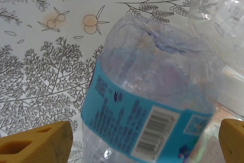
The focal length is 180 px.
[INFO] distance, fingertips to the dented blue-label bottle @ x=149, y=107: 1.8 cm.
